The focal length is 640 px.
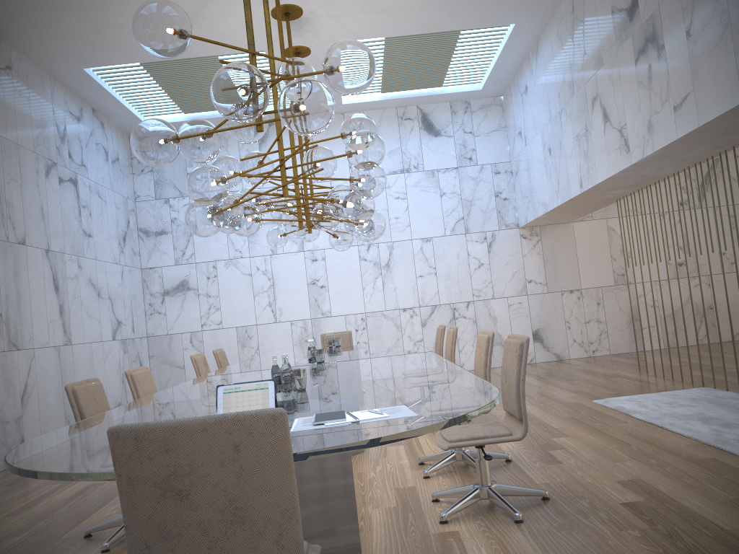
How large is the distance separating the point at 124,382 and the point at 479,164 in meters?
7.28

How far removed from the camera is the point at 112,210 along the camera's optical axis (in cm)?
1064

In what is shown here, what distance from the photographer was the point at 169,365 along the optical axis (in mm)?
11639

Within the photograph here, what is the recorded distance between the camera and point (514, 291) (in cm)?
1177

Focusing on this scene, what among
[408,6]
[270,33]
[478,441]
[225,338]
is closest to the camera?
[478,441]

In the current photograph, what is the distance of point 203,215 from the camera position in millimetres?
4579

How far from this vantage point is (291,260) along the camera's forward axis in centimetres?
1177

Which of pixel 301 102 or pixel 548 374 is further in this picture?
pixel 548 374

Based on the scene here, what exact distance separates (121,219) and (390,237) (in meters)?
4.73

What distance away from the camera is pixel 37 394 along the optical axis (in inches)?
301

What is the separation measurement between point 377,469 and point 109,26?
6.15m

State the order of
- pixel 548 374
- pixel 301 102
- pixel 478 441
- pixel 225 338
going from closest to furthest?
1. pixel 301 102
2. pixel 478 441
3. pixel 548 374
4. pixel 225 338

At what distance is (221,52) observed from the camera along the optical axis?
8751mm

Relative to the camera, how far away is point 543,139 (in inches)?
387

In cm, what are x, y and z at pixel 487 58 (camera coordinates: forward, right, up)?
(1027, 189, 352)

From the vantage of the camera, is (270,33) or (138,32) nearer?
(138,32)

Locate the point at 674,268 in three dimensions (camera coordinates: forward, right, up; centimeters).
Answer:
(1181, 563, 15)

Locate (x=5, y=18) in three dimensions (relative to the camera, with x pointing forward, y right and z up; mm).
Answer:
(7246, -4122, 2929)

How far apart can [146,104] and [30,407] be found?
5465mm

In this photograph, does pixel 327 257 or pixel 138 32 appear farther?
pixel 327 257

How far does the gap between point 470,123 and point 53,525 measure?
9694 millimetres

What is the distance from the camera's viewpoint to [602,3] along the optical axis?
23.5ft

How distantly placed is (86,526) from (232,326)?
24.4 ft
